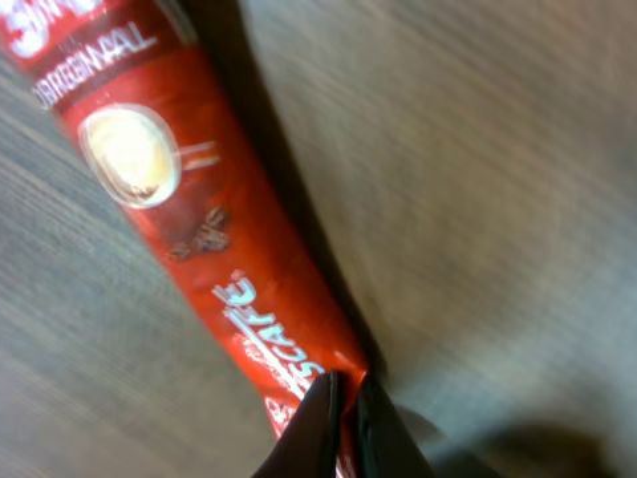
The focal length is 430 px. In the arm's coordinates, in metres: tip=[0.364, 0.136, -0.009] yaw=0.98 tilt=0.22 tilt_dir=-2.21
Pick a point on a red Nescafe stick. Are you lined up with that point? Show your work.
Red Nescafe stick: at (108, 53)
Going straight down, the gripper lands at: (350, 384)
Offset right in the picture: about -0.038 m
Offset up in the picture: about 0.070 m
Picture right, in the arm's axes = (cos(yaw), sin(yaw)) = (cos(0.98), sin(0.98)) = (0.557, 0.830)
Picture up, in the arm's axes = (-sin(yaw), cos(yaw)) = (-0.830, 0.557)
Move = offset right * picture right + offset up * picture up = -0.038 * (0.557, 0.830) + 0.070 * (-0.830, 0.557) = (-0.079, 0.007) m
New position = tip + move = (0.364, 0.136) + (-0.079, 0.007) = (0.285, 0.143) m
Distance to move = sqrt((-0.079)^2 + 0.007^2) = 0.079 m
Lined up (within 0.02 m)? 0.079 >= 0.02, so no
